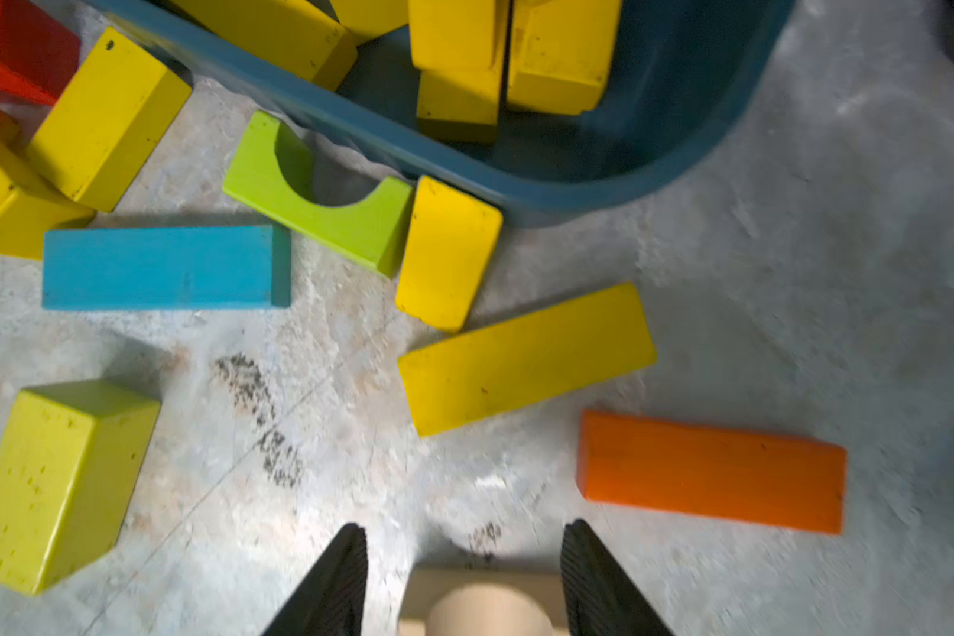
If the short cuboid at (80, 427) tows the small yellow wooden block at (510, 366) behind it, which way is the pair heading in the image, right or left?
Left.
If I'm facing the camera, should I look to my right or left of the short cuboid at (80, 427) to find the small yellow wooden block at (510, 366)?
Left.
